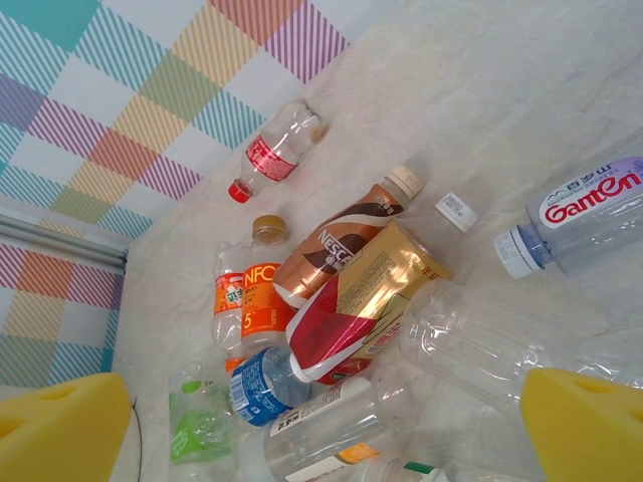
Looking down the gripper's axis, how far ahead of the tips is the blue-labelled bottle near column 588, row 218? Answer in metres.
0.137 metres
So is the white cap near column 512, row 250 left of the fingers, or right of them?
Right
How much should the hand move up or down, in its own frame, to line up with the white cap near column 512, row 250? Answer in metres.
Down by 0.045 metres
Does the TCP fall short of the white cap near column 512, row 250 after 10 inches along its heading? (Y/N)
N
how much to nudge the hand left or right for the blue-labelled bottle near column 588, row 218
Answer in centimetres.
Right by 15.1 centimetres
